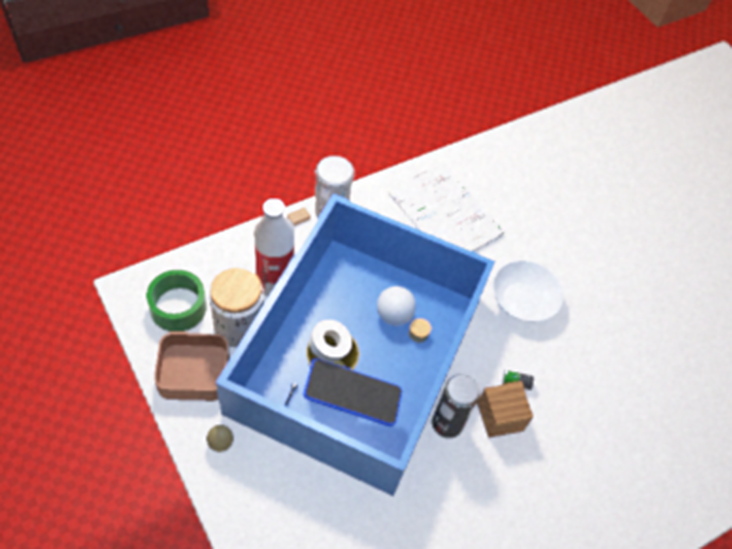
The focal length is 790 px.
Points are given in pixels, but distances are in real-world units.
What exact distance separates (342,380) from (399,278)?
281mm

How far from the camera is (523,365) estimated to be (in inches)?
52.81

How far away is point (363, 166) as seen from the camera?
8.323 feet

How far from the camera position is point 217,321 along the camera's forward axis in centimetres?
124.9

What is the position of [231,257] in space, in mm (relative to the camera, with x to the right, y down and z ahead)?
(-242, -30, 1407)

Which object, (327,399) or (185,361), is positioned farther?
(185,361)

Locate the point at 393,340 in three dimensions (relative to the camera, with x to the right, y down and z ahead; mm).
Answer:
(47, 113, 1341)

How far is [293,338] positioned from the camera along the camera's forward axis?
4.348ft

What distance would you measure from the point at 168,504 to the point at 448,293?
95.2 cm

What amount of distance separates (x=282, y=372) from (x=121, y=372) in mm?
938

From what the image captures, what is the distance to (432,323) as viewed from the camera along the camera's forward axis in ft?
4.483

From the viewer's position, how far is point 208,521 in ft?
3.770

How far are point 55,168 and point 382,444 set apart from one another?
165.2 cm

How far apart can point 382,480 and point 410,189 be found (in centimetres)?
59.0

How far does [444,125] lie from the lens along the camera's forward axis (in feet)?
8.760

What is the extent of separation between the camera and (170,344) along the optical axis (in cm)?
129.1

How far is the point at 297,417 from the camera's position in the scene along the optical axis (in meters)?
1.123

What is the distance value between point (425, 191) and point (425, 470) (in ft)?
1.805

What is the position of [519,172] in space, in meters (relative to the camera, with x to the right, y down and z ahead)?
(0.308, -0.204, 1.580)
